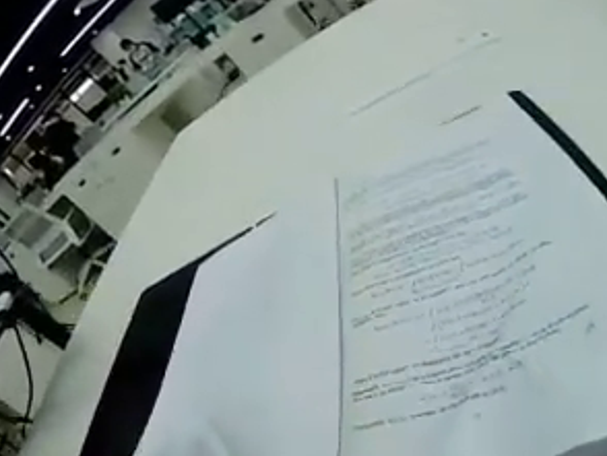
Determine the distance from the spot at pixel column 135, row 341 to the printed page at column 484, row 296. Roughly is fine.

37 centimetres

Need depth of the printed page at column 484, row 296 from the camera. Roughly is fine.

22 centimetres

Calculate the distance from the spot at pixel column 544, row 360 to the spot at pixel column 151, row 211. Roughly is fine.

73 centimetres

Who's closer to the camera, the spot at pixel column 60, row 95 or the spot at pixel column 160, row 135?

the spot at pixel column 160, row 135

